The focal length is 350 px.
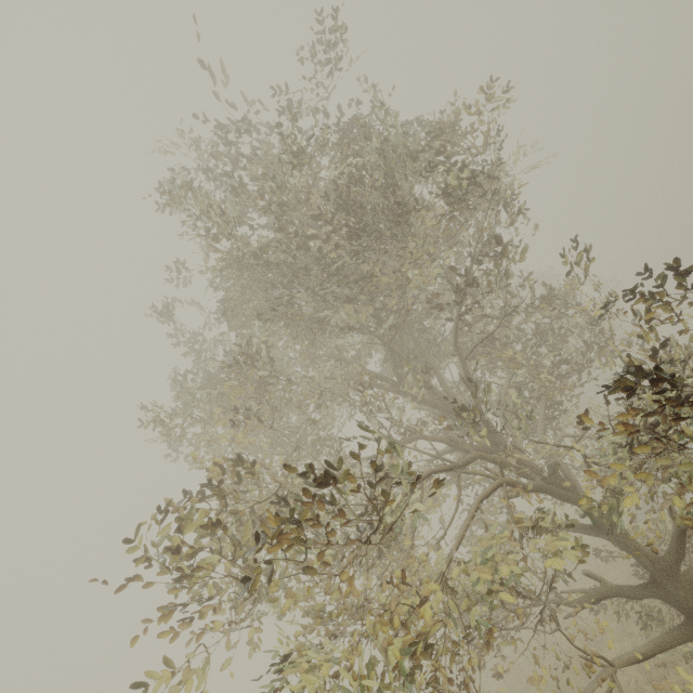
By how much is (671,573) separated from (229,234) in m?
8.78

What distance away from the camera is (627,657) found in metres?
5.03

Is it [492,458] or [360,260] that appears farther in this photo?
[492,458]

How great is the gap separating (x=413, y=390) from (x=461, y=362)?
111 centimetres

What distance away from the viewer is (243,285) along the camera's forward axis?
24.6 ft

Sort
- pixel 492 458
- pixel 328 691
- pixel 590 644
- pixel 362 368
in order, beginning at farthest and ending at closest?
pixel 590 644 > pixel 362 368 > pixel 492 458 > pixel 328 691

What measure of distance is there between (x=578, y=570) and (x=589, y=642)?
186 inches

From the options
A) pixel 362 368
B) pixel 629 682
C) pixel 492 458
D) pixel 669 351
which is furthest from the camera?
pixel 629 682

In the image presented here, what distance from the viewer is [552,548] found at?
361cm

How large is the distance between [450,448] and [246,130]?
7867 millimetres

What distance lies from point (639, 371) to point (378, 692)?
11.4 ft

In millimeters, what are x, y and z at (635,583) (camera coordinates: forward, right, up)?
(12945, 10781, -8839)

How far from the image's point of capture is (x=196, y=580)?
3271 millimetres

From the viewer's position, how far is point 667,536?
7.70m

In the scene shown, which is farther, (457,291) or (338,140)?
(338,140)

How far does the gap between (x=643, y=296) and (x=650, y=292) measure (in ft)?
0.23

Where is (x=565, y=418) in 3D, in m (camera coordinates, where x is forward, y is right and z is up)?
(10.52, 6.65, -2.19)

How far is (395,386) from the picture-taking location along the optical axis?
826 cm

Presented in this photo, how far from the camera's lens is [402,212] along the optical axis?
5.44 meters

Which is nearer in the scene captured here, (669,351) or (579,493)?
(669,351)

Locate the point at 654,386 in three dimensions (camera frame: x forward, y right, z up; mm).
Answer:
(3016, 2681, -344)

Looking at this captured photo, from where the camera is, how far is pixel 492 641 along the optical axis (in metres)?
4.24

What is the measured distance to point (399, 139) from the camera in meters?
4.80
